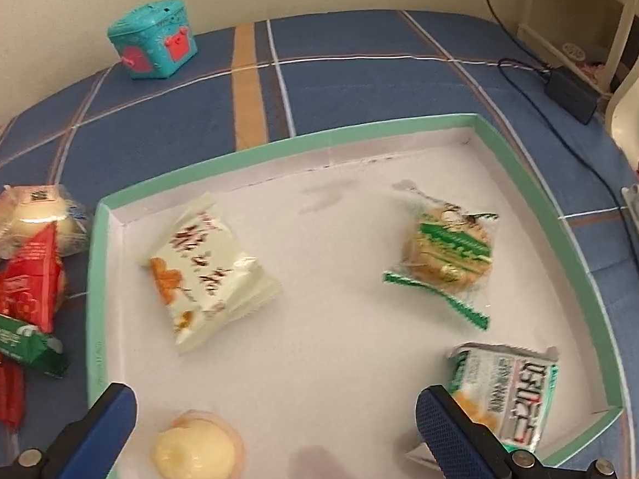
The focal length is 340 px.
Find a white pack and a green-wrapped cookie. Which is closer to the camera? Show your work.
White pack: pixel (207, 274), depth ≈ 18.4 cm
Green-wrapped cookie: pixel (449, 252), depth ≈ 16.3 cm
Compare the depths: 16.3 < 18.4
Closer to the camera: green-wrapped cookie
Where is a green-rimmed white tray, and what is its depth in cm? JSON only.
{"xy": [103, 285], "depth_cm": 19.4}
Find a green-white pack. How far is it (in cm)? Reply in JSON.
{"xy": [510, 395], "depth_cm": 12.0}
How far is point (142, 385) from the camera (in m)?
0.18
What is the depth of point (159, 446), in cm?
13.6
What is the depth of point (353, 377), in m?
0.17
